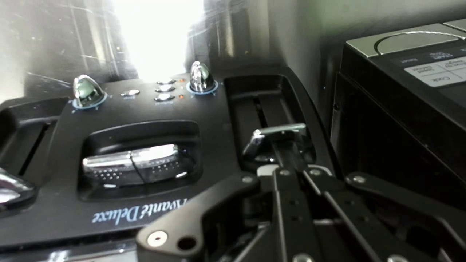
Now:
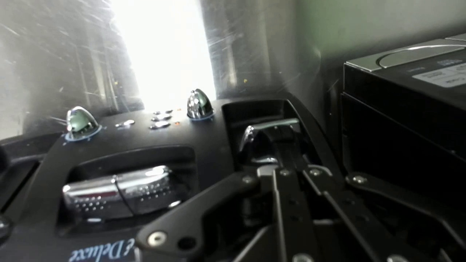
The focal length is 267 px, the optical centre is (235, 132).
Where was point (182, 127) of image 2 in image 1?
[186, 101]
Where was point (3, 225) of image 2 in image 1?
[27, 188]
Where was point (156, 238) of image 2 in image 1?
on the gripper
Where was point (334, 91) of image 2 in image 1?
[330, 65]
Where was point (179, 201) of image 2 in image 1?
[185, 173]
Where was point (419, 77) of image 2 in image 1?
[410, 71]
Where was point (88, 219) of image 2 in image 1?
[104, 185]
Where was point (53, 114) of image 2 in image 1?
[55, 76]
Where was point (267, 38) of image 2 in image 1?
[271, 11]
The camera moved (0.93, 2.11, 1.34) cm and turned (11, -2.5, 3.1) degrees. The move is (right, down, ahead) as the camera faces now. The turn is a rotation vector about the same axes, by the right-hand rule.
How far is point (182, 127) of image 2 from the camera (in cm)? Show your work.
Match in image 1: (186, 101)
Lens distortion: small
With the camera's turn undone = (186, 101) rotated by (-11, 2.5, -3.1) degrees = (198, 155)
Shift in y = 155 − 127 = 28 px
Pixels from centre = 155 − 132 = 23 px
Depth = (focal length × move down − pixels from centre × move ahead) / shift = (267 × 2.11 − 23 × 1.34) / 28 = (563.37 − 30.82) / 28 = 532.55 / 28 = 19.0 cm
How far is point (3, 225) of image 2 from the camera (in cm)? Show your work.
Match in image 1: (27, 188)
Lens distortion: small
With the camera's turn undone = (27, 188) rotated by (-11, 2.5, -3.1) degrees = (37, 253)
Shift in x = 37 − 3 = 34 px
Pixels from centre = 37 − 235 = -198 px
Depth = (focal length × move right − pixels from centre × move ahead) / shift = (267 × 0.93 − (-198) × 1.34) / 34 = (248.31 − (-265.32)) / 34 = 513.63 / 34 = 15.1 cm
